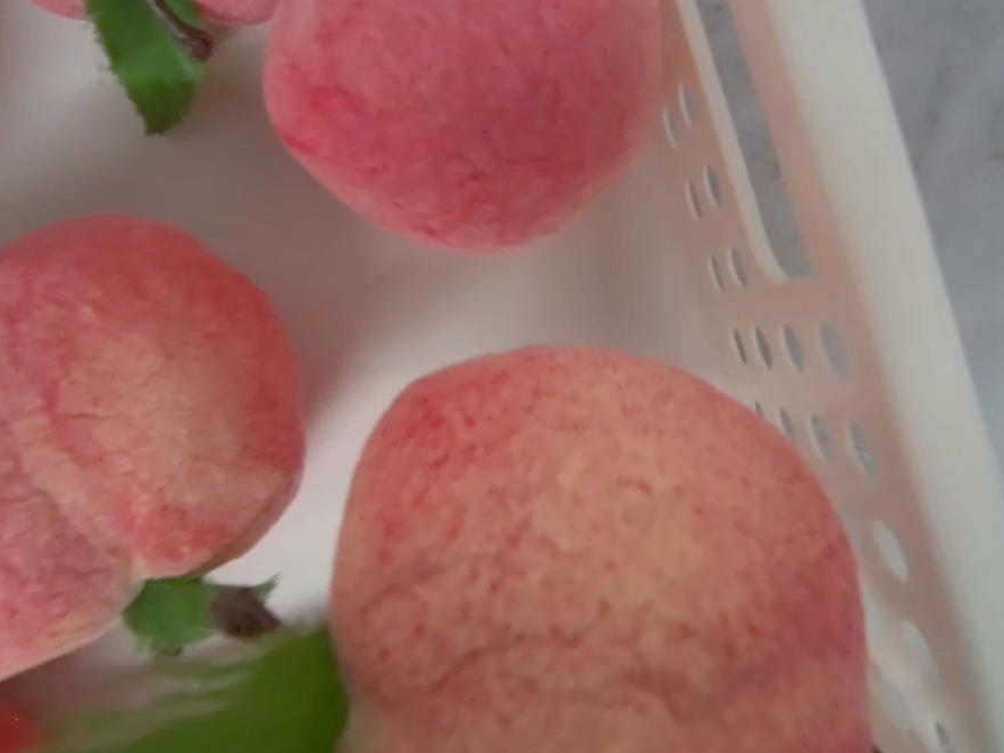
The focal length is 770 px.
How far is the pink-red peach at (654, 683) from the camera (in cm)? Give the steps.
Real size ≈ 4.8 cm
Edge pixels: (345, 683), (867, 683)
Size in pixels = 867 - 345 = 522 px
Depth = focal length * real size / size in pixels = 770 * 4.8 / 522 = 7.1 cm
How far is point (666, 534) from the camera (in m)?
0.07
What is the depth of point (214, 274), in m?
0.13
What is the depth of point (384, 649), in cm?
6.8
